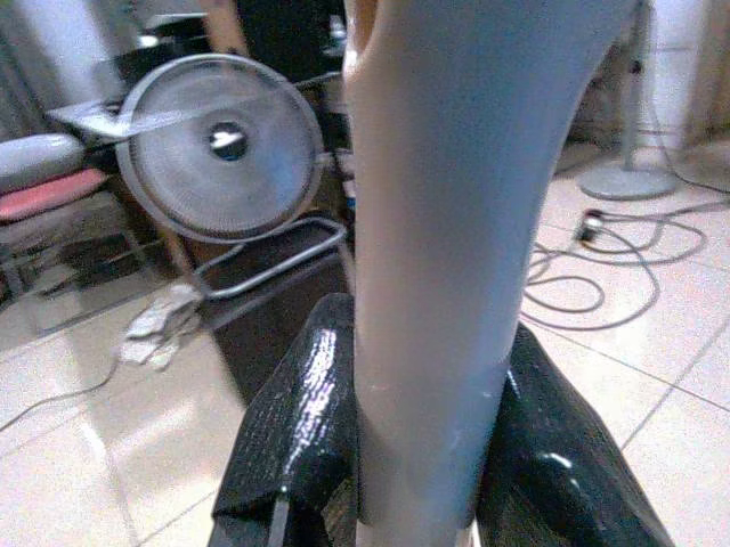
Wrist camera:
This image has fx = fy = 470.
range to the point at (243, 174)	102.3 centimeters
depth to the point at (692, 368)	100.3 centimeters
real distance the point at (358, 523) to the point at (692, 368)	117.9 centimeters
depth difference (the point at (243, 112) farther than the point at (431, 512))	95.7 centimeters
